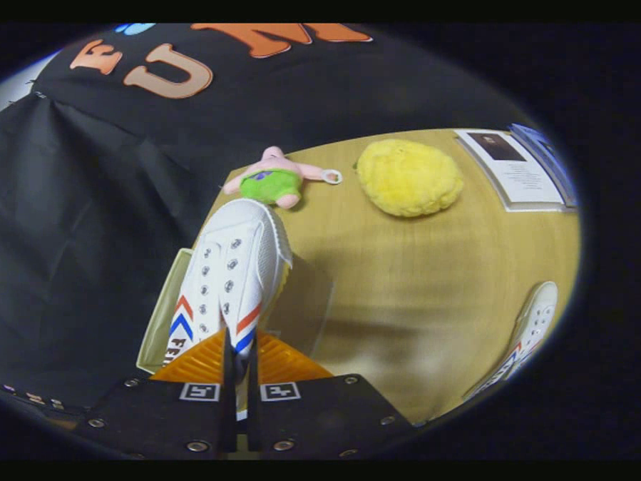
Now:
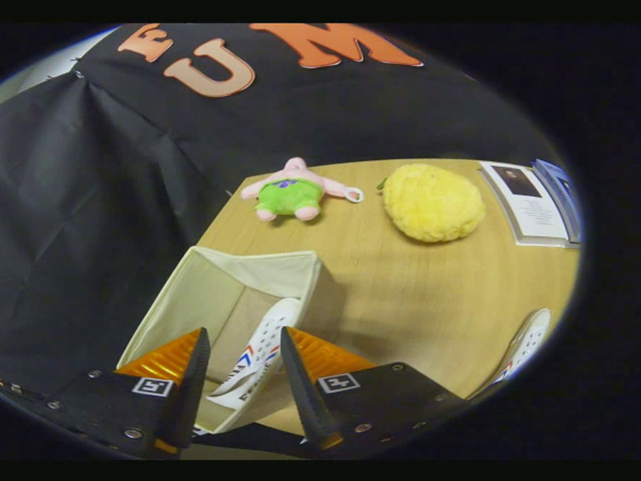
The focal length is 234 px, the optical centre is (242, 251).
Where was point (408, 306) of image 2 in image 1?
[398, 287]
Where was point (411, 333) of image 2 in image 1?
[404, 316]
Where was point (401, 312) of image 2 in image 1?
[391, 295]
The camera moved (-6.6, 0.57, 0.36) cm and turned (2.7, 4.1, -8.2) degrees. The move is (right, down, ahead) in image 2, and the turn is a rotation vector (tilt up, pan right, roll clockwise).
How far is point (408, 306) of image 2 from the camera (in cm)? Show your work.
In image 1: (398, 287)
Lens distortion: too large to triangulate
Estimated depth ≈ 29.2 cm
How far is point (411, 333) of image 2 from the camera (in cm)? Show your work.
In image 1: (404, 316)
Lens distortion: too large to triangulate
Estimated depth ≈ 26.3 cm
